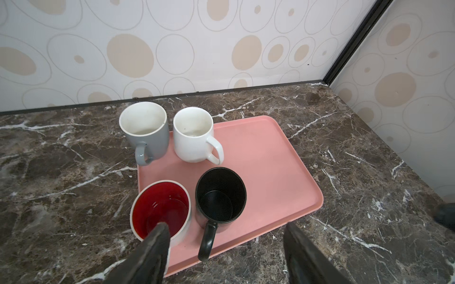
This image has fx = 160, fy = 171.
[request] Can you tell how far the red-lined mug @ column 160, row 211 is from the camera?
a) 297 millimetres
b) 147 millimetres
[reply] a) 297 millimetres
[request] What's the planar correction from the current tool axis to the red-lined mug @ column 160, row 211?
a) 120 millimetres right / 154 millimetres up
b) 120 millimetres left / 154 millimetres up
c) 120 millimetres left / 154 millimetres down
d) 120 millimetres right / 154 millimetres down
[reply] c) 120 millimetres left / 154 millimetres down
